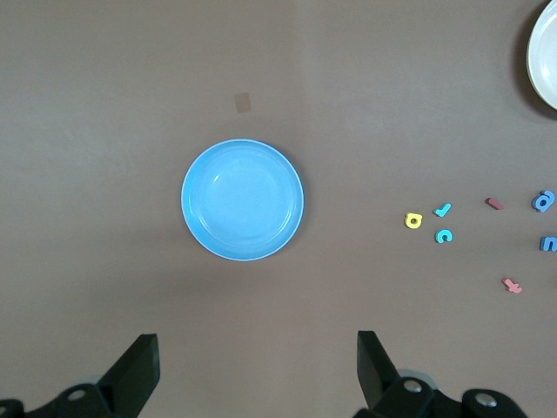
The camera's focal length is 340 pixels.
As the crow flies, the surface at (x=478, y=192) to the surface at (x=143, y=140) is 562 mm.
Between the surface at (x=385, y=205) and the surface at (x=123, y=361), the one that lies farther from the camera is the surface at (x=385, y=205).
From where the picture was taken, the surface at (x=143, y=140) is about 555 mm away.
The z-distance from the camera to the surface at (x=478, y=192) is 557 mm.
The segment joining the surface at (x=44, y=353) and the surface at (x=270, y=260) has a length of 456 mm.
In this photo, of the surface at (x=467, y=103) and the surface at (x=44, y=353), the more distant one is the surface at (x=44, y=353).
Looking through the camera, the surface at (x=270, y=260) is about 582 mm away.
